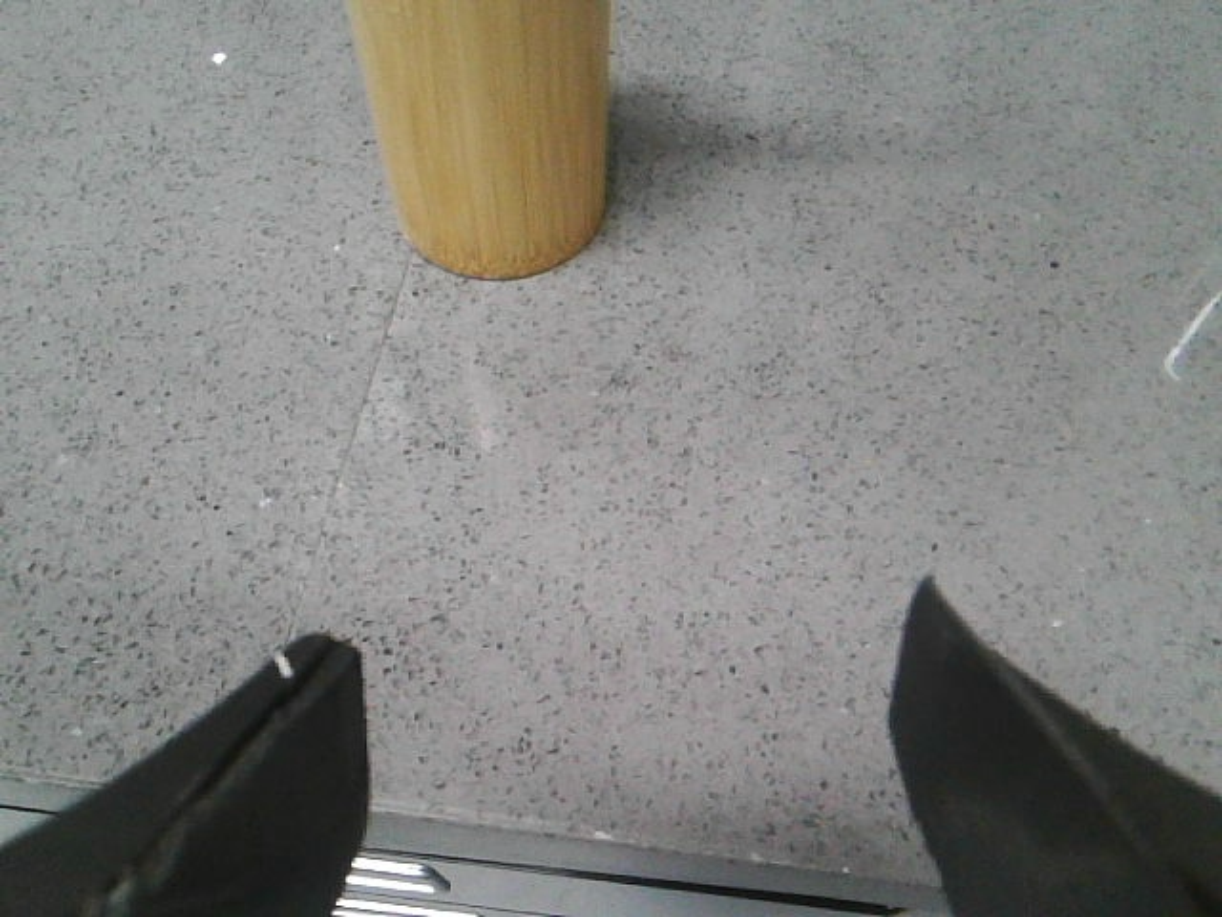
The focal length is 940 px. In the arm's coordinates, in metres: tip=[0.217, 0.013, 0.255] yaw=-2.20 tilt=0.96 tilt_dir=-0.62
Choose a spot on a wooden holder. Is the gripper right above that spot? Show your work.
Wooden holder: at (485, 90)
Where the gripper would land: (638, 893)
Offset right in the image ≈ -0.037 m
Offset up in the image ≈ 0.198 m
Image right, in the arm's axes = (cos(yaw), sin(yaw)) = (cos(-2.20), sin(-2.20)) = (-0.589, -0.808)
Image up, in the arm's axes = (-sin(yaw), cos(yaw)) = (0.808, -0.589)
Move = offset right · image right + offset up · image up = -0.037 · (-0.589, -0.808) + 0.198 · (0.808, -0.589) = (0.182, -0.087) m
New position = tip + move = (0.217, 0.013) + (0.182, -0.087) = (0.399, -0.074) m
Length of the move = √(0.182² + (-0.087)²) = 0.202 m
Lined up (within 0.02 m)? 0.202 ≥ 0.02, so no
